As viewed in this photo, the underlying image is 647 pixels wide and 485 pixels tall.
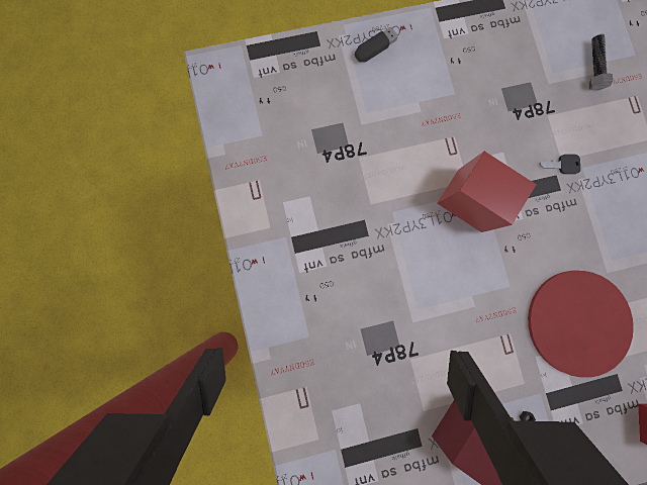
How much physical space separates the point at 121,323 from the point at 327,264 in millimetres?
969

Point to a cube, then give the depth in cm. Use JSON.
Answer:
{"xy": [465, 447], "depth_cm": 24.8}

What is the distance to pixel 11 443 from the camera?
0.977 m

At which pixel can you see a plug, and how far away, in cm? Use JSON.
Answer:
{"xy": [375, 44], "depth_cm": 30.9}

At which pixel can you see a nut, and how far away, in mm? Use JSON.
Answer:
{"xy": [526, 414], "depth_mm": 289}

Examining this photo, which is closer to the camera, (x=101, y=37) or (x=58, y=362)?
(x=58, y=362)

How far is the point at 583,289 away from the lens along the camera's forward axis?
0.992 feet

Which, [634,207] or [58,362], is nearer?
[634,207]

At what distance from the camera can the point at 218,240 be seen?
1053mm

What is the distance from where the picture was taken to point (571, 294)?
0.302m

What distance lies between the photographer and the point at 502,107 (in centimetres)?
32.0

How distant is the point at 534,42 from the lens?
1.075 feet

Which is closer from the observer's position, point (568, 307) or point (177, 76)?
point (568, 307)

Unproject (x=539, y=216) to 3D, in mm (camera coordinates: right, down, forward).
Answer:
(198, -24, 311)

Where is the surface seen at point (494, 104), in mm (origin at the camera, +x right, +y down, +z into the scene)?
(162, -130, 320)

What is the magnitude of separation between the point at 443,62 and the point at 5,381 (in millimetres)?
1369

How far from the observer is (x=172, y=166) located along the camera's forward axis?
1.070 meters

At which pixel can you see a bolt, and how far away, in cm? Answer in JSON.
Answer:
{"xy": [599, 65], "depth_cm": 31.6}

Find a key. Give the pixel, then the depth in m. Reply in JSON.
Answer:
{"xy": [564, 164], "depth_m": 0.314}

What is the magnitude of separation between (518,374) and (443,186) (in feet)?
0.585

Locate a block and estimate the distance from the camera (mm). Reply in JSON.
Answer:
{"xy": [486, 193], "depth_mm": 262}

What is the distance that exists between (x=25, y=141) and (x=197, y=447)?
1076mm

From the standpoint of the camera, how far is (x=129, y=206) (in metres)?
1.053
